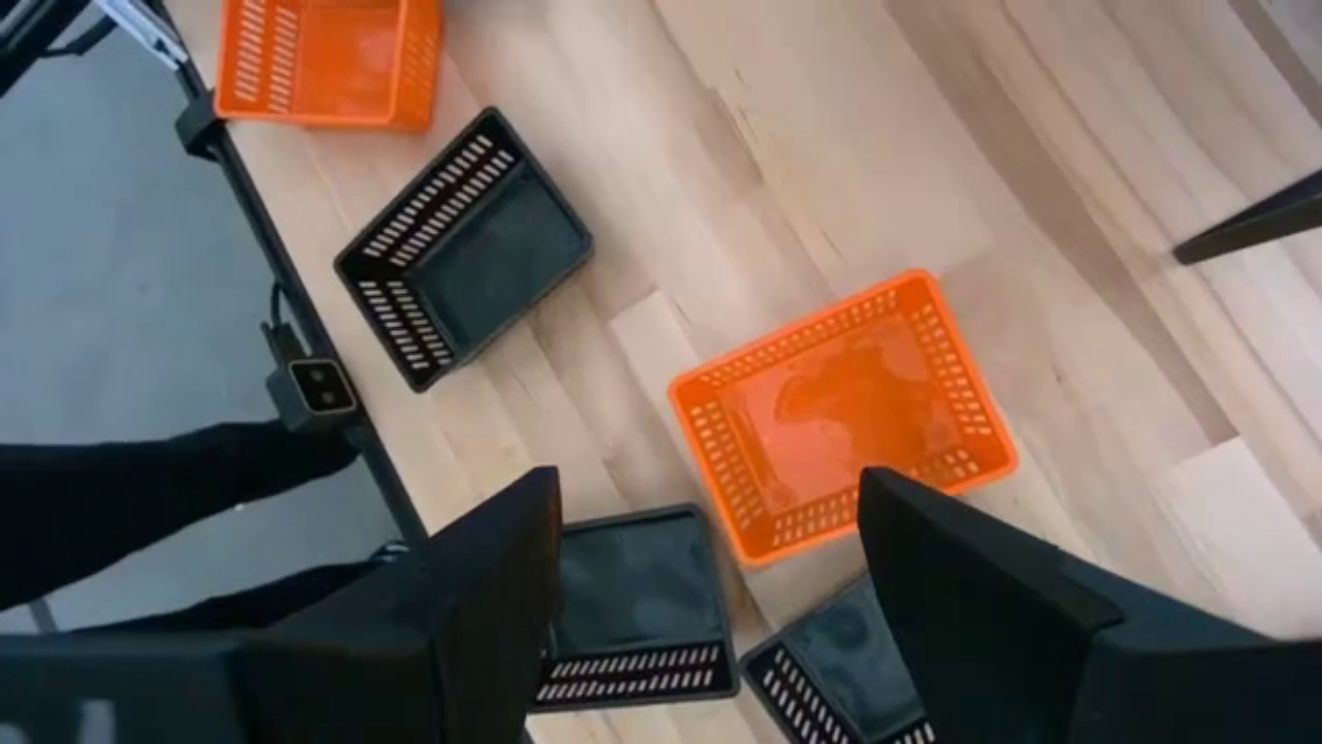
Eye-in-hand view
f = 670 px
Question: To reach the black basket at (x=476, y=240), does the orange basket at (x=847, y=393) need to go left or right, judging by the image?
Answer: left

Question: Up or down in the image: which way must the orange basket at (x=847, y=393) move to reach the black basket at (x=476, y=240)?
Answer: up

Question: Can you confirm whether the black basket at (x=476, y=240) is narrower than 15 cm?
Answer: yes

